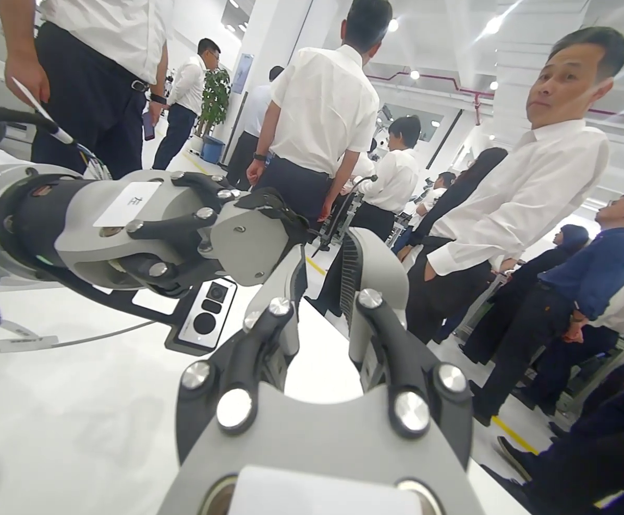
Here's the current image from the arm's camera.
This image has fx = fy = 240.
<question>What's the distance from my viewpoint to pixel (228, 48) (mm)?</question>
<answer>5503</answer>
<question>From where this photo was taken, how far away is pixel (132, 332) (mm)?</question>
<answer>387</answer>
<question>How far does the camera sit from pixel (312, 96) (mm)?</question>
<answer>969</answer>
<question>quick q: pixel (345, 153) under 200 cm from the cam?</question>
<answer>Yes.</answer>
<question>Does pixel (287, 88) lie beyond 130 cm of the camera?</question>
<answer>No.</answer>
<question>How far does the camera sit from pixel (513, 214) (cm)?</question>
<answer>61.3</answer>
